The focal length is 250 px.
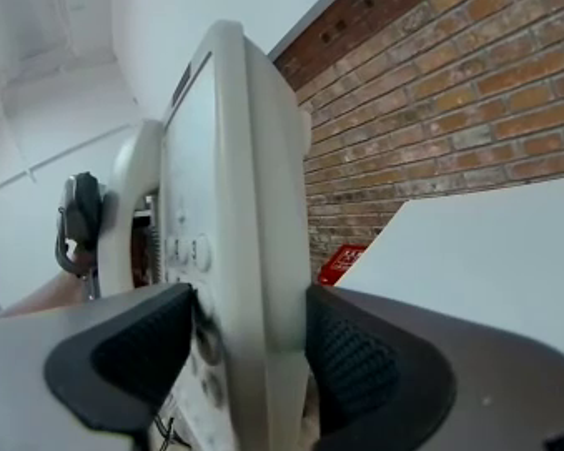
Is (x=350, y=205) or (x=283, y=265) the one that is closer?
(x=283, y=265)

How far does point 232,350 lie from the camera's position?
0.279 ft

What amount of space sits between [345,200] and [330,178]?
0.114 metres

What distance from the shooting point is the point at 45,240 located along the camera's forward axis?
1.835m

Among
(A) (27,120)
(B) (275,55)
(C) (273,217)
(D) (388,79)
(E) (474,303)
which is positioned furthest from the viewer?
(A) (27,120)

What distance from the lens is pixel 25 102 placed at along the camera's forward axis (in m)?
1.626

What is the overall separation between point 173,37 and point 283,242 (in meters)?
1.514

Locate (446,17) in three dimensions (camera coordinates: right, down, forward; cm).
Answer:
(41.7, -46.6, 42.2)

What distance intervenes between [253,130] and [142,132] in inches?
3.72

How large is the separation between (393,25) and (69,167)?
9.136 ft

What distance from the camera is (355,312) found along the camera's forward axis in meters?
0.081

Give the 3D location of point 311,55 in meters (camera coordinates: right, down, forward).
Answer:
(0.119, -0.590, 0.760)

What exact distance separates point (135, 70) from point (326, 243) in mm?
2255

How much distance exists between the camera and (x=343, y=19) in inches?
23.44

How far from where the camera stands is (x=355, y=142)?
870 mm

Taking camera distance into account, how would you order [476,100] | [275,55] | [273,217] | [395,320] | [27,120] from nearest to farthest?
[395,320] → [273,217] → [476,100] → [275,55] → [27,120]

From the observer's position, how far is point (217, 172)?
8.6 cm

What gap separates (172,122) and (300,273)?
0.344 feet

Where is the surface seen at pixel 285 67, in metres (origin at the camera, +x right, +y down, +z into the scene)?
(0.024, -0.620, 0.871)

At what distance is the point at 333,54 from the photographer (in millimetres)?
700

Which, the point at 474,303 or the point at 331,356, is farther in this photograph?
the point at 474,303

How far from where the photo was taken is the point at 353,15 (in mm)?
570
